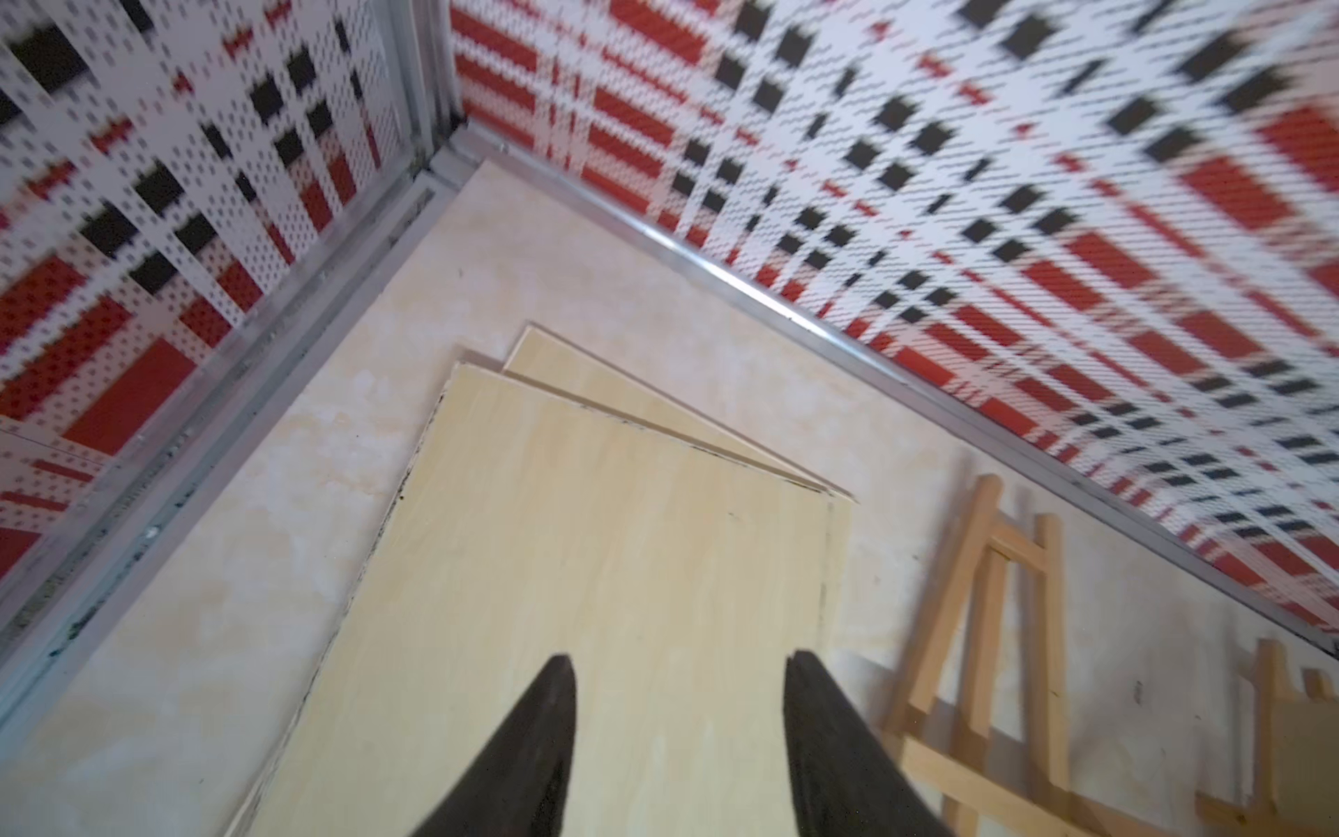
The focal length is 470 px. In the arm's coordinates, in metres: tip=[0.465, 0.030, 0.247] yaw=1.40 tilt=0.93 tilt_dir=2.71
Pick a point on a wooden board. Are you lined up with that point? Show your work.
Wooden board: at (588, 538)
Where the gripper would land if lowered vertically: (555, 651)
Gap right in the image ≈ 0.014 m
Gap up in the image ≈ 0.064 m
Image right, in the arm's axes = (cos(yaw), sin(yaw)) = (cos(1.40), sin(1.40)) = (0.170, 0.985)
Image up, in the arm's axes = (-sin(yaw), cos(yaw)) = (-0.985, 0.170)
Move = gap right * image right + gap up * image up = 0.014 * (0.170, 0.985) + 0.064 * (-0.985, 0.170) = (-0.061, 0.025) m
Goal = tip + move = (0.465, 0.030) + (-0.061, 0.025) = (0.404, 0.055) m
Length of the move = sqrt((-0.061)^2 + 0.025^2) = 0.066 m
Lined up (within 0.02 m)? 0.066 >= 0.02, so no
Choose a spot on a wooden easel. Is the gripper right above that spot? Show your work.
Wooden easel: at (987, 545)
Where the gripper would land if lowered vertically: (555, 651)
Gap right in the image ≈ 0.369 m
Gap up in the image ≈ 0.078 m
Image right, in the arm's axes = (cos(yaw), sin(yaw)) = (cos(1.40), sin(1.40)) = (0.170, 0.985)
Image up, in the arm's axes = (-sin(yaw), cos(yaw)) = (-0.985, 0.170)
Move = gap right * image right + gap up * image up = 0.369 * (0.170, 0.985) + 0.078 * (-0.985, 0.170) = (-0.014, 0.377) m
Goal = tip + move = (0.465, 0.030) + (-0.014, 0.377) = (0.451, 0.407) m
Length of the move = sqrt((-0.014)^2 + 0.377^2) = 0.377 m
Lined up (within 0.02 m)? 0.377 >= 0.02, so no
